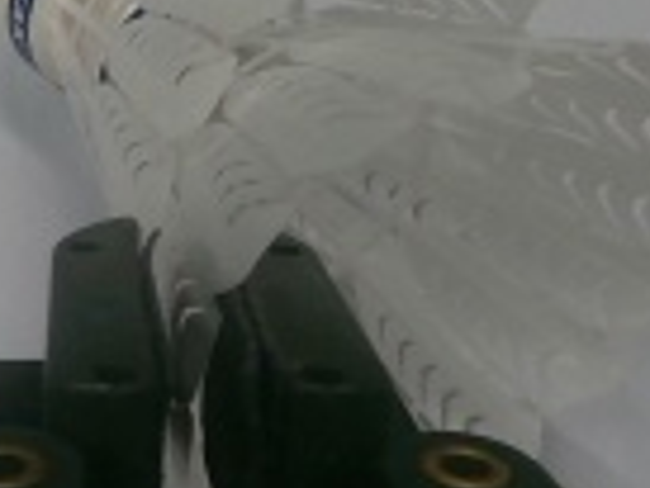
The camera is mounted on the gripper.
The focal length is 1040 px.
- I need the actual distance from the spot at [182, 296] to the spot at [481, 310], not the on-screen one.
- 4.8 cm
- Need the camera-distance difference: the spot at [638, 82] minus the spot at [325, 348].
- 5.0 cm
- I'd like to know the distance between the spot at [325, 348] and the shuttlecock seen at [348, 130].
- 3.9 cm
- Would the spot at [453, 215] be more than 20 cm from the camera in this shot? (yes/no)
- no
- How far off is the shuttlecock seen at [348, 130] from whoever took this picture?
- 11.7 cm
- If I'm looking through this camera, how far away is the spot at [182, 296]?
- 10.2 cm
